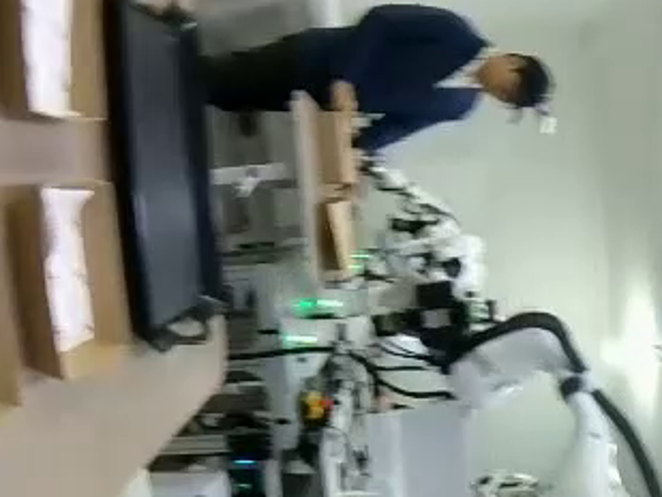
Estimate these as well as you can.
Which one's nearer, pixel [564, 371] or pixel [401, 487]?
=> Pixel [564, 371] is closer to the camera.
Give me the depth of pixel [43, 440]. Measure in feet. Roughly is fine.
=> Depth: 2 ft.
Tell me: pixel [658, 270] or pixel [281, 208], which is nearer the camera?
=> Pixel [281, 208], it seems.
